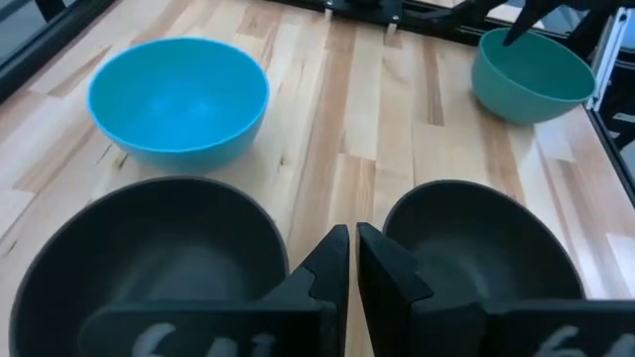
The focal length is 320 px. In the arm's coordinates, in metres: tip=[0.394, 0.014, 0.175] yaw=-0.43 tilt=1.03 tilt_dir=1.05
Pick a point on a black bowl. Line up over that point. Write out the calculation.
Black bowl: at (175, 239)
Spot straight below the gripper: (299, 348)
Error right in the image: about -0.104 m
Error up in the image: about 0.067 m
Image right, in the arm's axes = (cos(yaw), sin(yaw)) = (cos(-0.43), sin(-0.43)) = (0.909, -0.417)
Image up, in the arm's axes = (-sin(yaw), cos(yaw)) = (0.417, 0.909)
Move = error right * image right + error up * image up = -0.104 * (0.909, -0.417) + 0.067 * (0.417, 0.909) = (-0.067, 0.104) m
Target = tip + move = (0.394, 0.014) + (-0.067, 0.104) = (0.327, 0.118) m
Distance to move = sqrt((-0.067)^2 + 0.104^2) = 0.124 m
Lined up already (within 0.02 m)? 0.124 >= 0.02, so no
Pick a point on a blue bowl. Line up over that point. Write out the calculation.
Blue bowl: at (180, 90)
Spot straight below the gripper: (299, 348)
Error right in the image: about -0.141 m
Error up in the image: about 0.231 m
Image right, in the arm's axes = (cos(yaw), sin(yaw)) = (cos(-0.43), sin(-0.43)) = (0.909, -0.417)
Image up, in the arm's axes = (-sin(yaw), cos(yaw)) = (0.417, 0.909)
Move = error right * image right + error up * image up = -0.141 * (0.909, -0.417) + 0.231 * (0.417, 0.909) = (-0.032, 0.269) m
Target = tip + move = (0.394, 0.014) + (-0.032, 0.269) = (0.362, 0.283) m
Distance to move = sqrt((-0.032)^2 + 0.269^2) = 0.271 m
Lined up already (within 0.02 m)? 0.271 >= 0.02, so no
